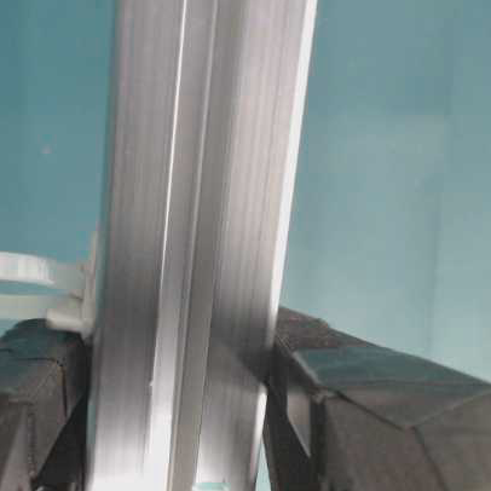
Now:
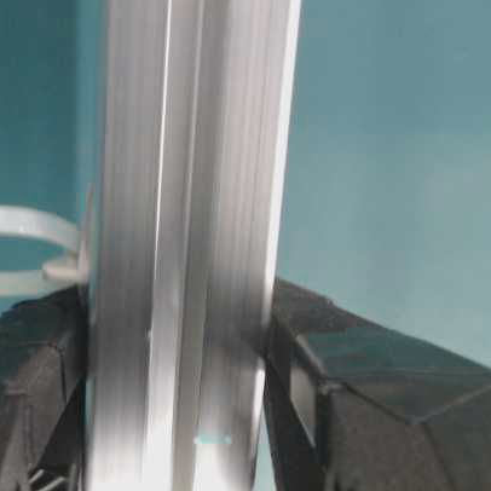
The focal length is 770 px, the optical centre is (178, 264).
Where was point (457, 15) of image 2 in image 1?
[336, 133]
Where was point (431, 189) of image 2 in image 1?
[331, 235]
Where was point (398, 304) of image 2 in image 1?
[317, 308]
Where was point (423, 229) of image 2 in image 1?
[329, 260]
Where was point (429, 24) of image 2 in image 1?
[321, 139]
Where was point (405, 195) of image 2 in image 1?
[316, 239]
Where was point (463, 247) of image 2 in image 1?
[354, 270]
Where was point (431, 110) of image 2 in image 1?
[326, 188]
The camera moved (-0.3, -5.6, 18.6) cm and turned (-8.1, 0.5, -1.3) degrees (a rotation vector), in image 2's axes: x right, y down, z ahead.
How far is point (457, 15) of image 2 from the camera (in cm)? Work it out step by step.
In image 1: (336, 133)
Lens distortion: small
Without the rotation = (336, 133) rotated by (8.1, -0.5, 1.3) degrees = (339, 22)
Parallax in x = 339 - 457 = -118 px
Pixels from centre = 339 - 178 = 161 px
Depth = (focal length × move right - pixels from centre × move ahead) / parallax = (770 × (-0.3) - 161 × 18.6) / (-118) = (-231 - 2994.6) / (-118) = -3225.6 / (-118) = 27.3 cm
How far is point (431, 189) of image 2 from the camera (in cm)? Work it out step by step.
In image 1: (331, 235)
Lens distortion: small
Without the rotation = (331, 235) rotated by (8.1, -0.5, 1.3) degrees = (328, 128)
Parallax in x = 328 - 431 = -103 px
Pixels from centre = 328 - 178 = 150 px
Depth = (focal length × move right - pixels from centre × move ahead) / parallax = (770 × (-0.3) - 150 × 18.6) / (-103) = (-231 - 2790) / (-103) = -3021 / (-103) = 29.3 cm
